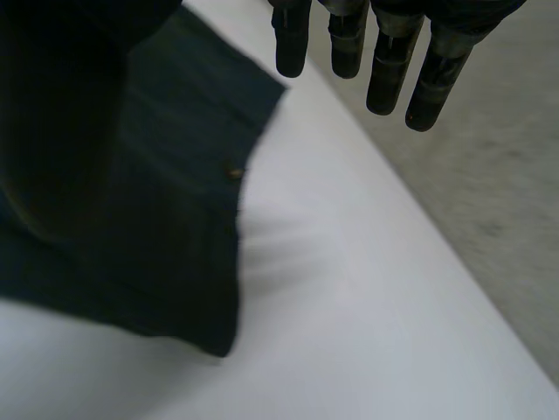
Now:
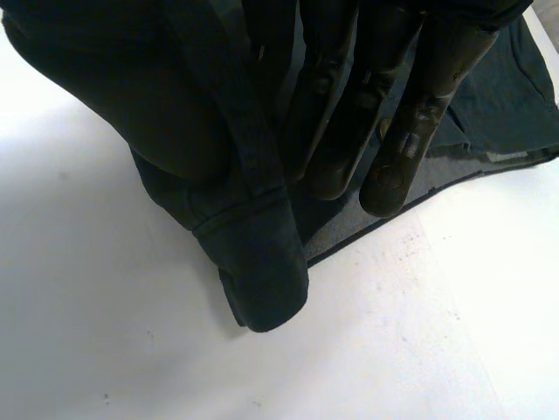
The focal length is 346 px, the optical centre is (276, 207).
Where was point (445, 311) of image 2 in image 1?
out of view
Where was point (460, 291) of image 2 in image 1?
out of view
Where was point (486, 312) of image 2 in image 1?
out of view
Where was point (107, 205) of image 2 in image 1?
out of view
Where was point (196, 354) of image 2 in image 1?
out of view
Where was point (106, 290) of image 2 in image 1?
out of view
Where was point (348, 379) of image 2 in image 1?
out of view
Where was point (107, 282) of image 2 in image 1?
out of view
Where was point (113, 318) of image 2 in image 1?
out of view
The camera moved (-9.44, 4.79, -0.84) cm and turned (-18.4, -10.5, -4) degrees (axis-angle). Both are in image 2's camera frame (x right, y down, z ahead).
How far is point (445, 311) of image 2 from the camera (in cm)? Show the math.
Same point in image 1: out of view, so can't triangulate
Estimated depth ≈ 19.4 cm
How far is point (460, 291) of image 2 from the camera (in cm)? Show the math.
Same point in image 1: out of view, so can't triangulate
Estimated depth ≈ 20.7 cm
